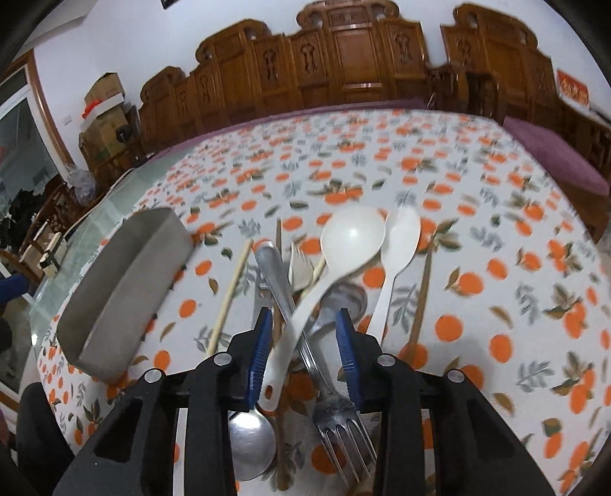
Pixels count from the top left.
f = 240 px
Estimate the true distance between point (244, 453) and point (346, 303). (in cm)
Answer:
12.7 centimeters
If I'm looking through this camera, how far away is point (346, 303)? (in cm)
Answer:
16.6 centimeters
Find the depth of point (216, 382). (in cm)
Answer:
6.5 centimeters
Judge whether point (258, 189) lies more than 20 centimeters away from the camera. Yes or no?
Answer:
Yes
